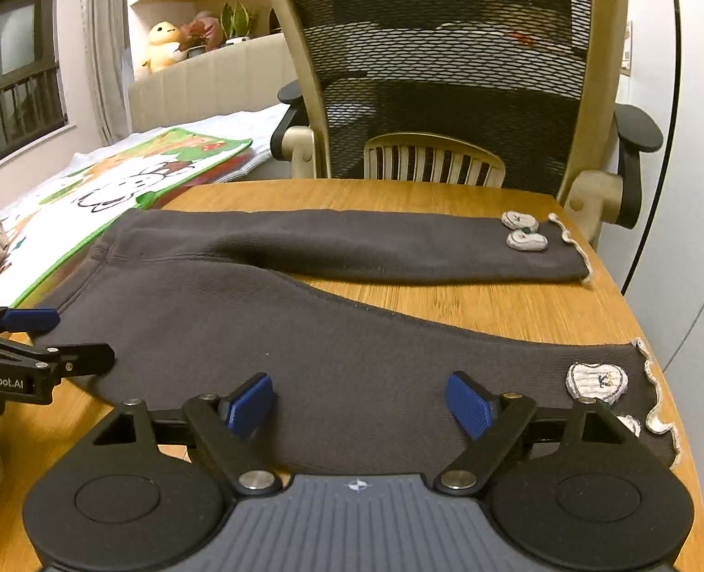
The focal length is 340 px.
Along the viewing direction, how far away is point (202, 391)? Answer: 13.9 centimeters
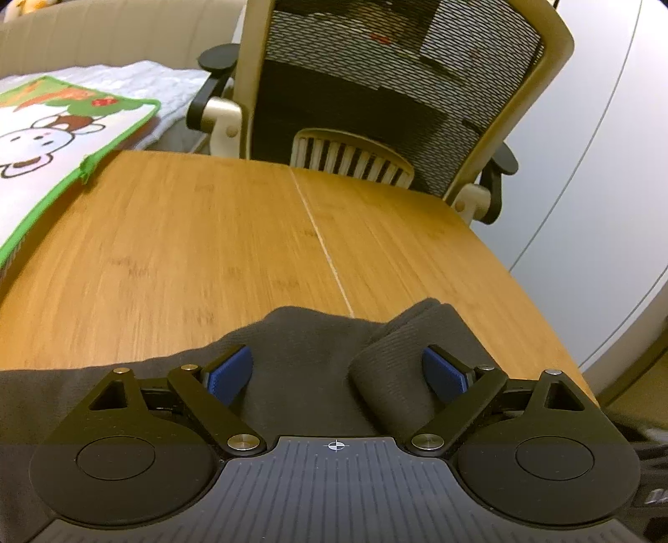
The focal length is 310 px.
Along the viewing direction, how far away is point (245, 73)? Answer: 38.3 centimeters
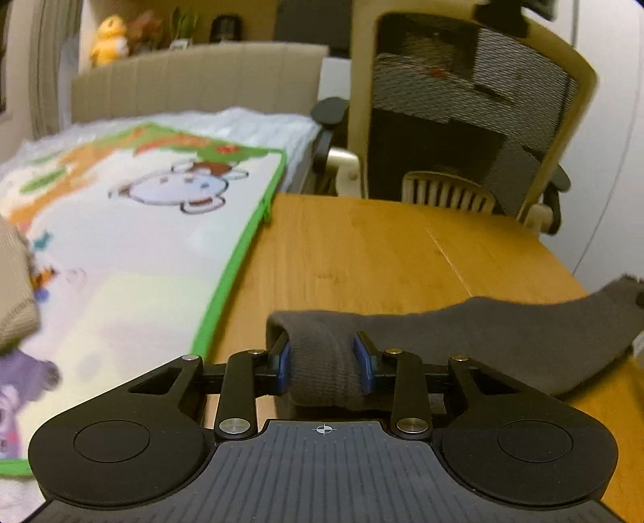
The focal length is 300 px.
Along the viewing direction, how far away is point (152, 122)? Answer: 77.3 centimeters
